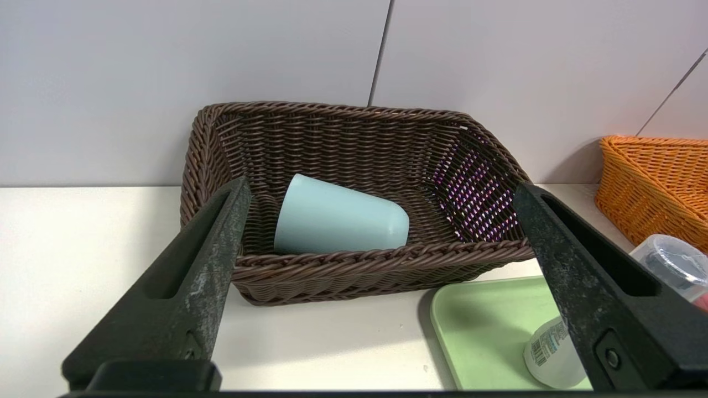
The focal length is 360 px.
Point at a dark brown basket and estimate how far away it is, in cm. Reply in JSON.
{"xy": [418, 156], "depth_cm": 42.1}
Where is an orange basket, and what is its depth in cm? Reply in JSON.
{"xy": [652, 192], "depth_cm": 40.4}
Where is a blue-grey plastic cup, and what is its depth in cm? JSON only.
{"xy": [335, 219], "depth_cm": 28.4}
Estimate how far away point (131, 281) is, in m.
0.301
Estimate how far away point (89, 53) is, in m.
0.288
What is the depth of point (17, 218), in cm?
32.8
